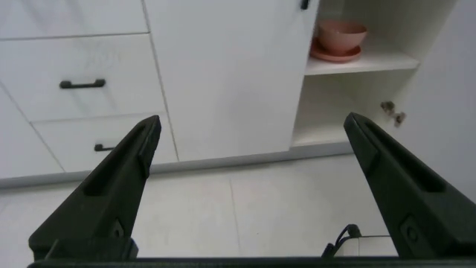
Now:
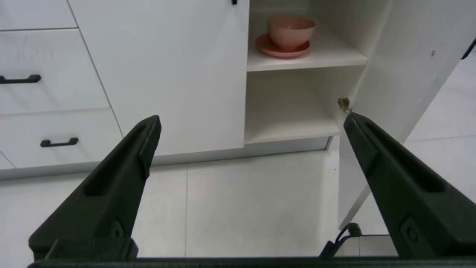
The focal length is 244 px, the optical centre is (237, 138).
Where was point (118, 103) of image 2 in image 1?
[175, 107]
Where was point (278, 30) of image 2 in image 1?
[332, 34]
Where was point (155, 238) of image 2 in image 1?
[208, 242]
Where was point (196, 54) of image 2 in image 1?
[259, 59]
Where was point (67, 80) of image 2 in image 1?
[130, 85]
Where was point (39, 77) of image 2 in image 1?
[103, 81]
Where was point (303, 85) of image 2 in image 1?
[338, 89]
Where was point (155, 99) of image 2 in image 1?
[211, 103]
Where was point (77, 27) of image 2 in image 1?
[148, 31]
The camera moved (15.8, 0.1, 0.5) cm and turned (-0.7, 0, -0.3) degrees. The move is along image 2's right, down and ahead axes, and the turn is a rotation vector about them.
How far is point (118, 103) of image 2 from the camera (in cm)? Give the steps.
Match in image 1: (175, 107)
Lens distortion: small
Without the rotation = (175, 107) rotated by (0.7, 0, 0.3) degrees = (175, 104)
Shift in x = 175 - 118 = 57 px
Pixels from centre = 175 - 237 = -62 px
Depth = (focal length · move right - pixels from centre · move ahead) / shift = (244 · 15.8 - (-62) · 0.5) / 57 = (3855.2 - (-31)) / 57 = 3886.2 / 57 = 68.2 cm
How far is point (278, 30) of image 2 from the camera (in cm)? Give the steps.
Match in image 1: (332, 34)
Lens distortion: small
Without the rotation = (332, 34) rotated by (0.7, 0, 0.3) degrees = (333, 31)
Shift in x = 333 - 278 = 55 px
Pixels from centre = 333 - 237 = 96 px
Depth = (focal length · move right - pixels from centre · move ahead) / shift = (244 · 15.8 - 96 · 0.5) / 55 = (3855.2 - 48) / 55 = 3807.2 / 55 = 69.2 cm
